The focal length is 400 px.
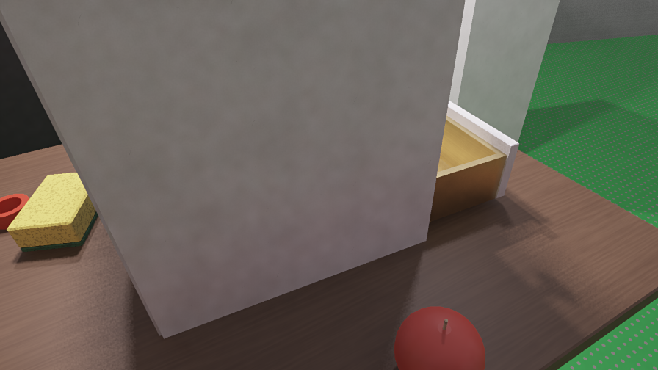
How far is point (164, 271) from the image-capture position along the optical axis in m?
0.324

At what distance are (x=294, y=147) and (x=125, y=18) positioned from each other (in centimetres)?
14.0

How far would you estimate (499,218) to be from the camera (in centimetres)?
48.0

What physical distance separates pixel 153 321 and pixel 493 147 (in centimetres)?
40.3

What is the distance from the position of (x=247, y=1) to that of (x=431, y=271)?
31.1cm

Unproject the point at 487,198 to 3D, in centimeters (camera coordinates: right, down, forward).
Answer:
(19.4, 1.7, 48.8)

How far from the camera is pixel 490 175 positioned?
0.464 metres

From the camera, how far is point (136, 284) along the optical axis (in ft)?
1.065

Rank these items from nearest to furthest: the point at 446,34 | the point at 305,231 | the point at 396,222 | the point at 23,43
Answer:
1. the point at 23,43
2. the point at 446,34
3. the point at 305,231
4. the point at 396,222

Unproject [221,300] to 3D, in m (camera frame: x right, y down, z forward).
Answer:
(-0.100, 0.107, 0.369)

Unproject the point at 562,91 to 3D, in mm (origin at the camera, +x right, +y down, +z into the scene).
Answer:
(1465, -586, 2499)

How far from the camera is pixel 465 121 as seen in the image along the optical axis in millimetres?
506

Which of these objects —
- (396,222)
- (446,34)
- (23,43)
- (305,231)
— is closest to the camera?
(23,43)

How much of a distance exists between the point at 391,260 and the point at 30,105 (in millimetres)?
740

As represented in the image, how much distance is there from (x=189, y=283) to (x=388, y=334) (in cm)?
18.3

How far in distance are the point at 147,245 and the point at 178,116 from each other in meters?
0.109

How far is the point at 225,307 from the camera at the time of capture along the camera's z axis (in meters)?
0.376

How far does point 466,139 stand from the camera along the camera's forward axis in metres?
0.501

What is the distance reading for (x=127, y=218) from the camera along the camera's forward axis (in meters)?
0.284

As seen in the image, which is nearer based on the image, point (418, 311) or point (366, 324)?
point (418, 311)

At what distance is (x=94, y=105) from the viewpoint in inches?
9.24

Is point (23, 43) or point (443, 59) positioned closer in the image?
point (23, 43)

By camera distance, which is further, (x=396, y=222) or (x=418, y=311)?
(x=396, y=222)
